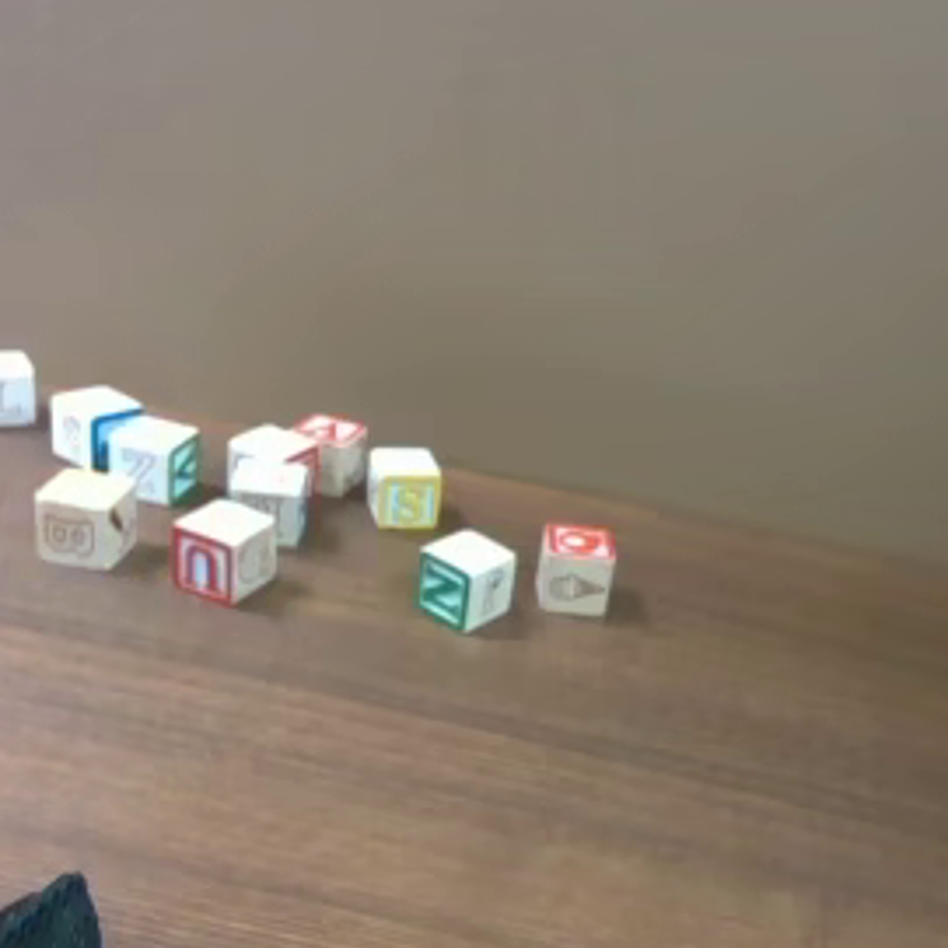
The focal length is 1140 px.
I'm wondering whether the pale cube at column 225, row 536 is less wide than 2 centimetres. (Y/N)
N
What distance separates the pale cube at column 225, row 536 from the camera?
45.2 centimetres
